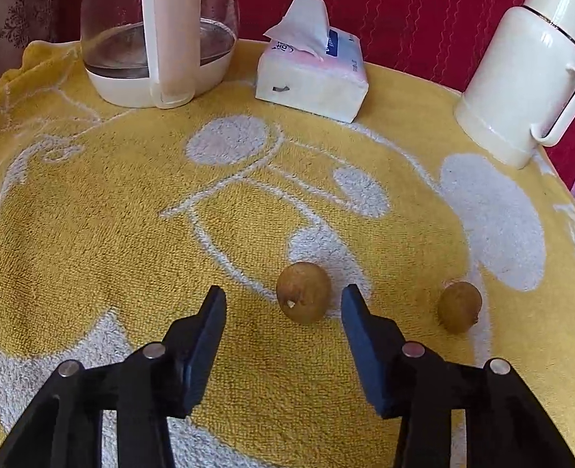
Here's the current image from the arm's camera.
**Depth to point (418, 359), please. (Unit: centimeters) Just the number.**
7.5

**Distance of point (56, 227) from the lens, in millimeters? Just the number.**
133

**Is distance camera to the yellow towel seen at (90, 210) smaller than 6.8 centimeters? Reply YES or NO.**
NO.

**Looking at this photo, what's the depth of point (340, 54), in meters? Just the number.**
0.230

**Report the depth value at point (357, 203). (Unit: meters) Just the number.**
0.184

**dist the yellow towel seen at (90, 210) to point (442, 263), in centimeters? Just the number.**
21.5

